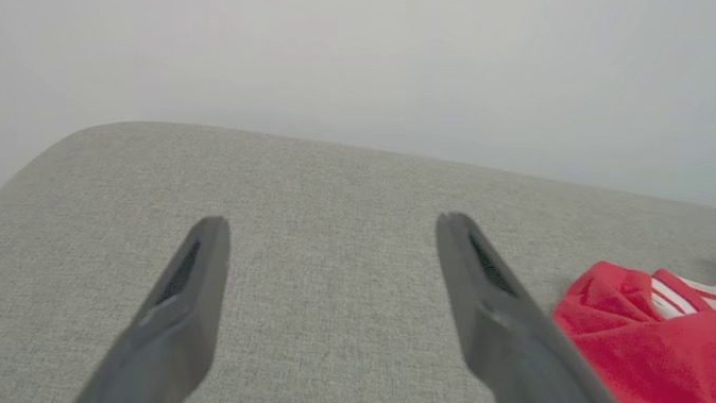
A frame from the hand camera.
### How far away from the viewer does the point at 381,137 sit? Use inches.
25.2in

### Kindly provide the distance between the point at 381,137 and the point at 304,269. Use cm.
33.2cm

